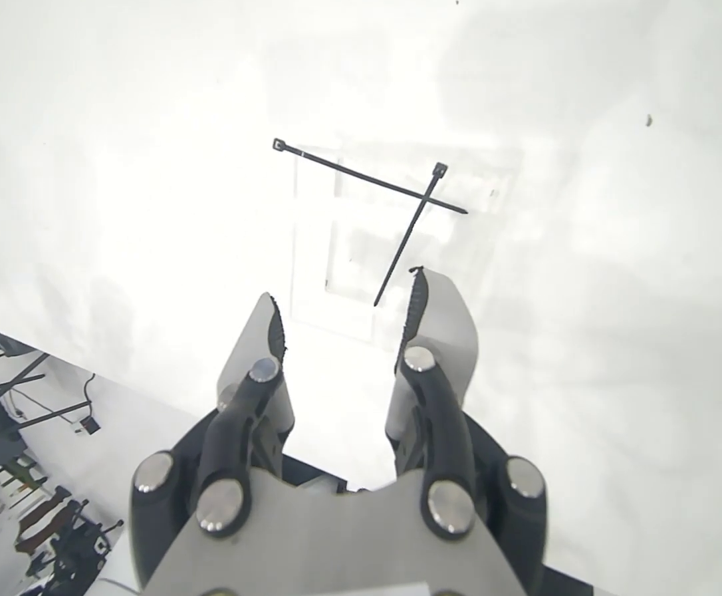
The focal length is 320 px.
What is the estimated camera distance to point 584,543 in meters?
0.212

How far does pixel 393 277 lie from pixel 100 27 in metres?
0.252

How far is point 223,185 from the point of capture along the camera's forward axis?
0.201 m

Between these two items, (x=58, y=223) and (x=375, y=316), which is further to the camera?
(x=58, y=223)

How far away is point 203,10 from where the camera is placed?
0.162 m

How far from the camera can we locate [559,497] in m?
0.205

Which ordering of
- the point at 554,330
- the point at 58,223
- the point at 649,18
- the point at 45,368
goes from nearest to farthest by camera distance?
1. the point at 649,18
2. the point at 554,330
3. the point at 58,223
4. the point at 45,368

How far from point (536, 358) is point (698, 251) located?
0.080m

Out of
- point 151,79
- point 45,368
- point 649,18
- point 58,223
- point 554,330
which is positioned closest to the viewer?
point 649,18

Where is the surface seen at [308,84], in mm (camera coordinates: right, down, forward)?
(-28, -115, 160)

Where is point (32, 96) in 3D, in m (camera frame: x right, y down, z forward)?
(-0.269, -0.165, 0.227)

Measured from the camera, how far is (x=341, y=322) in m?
0.211

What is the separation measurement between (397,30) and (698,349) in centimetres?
20.6

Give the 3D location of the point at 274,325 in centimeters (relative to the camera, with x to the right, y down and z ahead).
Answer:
(-3.1, 1.0, 10.7)

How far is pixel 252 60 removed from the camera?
0.164 m

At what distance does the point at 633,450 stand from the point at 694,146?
0.516 ft

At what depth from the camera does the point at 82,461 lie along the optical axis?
2683 millimetres

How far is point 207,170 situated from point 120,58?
0.297 feet

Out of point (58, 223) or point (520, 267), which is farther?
point (58, 223)

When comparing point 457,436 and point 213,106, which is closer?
point 457,436

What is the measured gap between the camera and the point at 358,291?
7.75 inches

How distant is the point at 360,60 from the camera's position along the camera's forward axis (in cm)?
14.8

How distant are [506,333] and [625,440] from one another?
0.090 metres
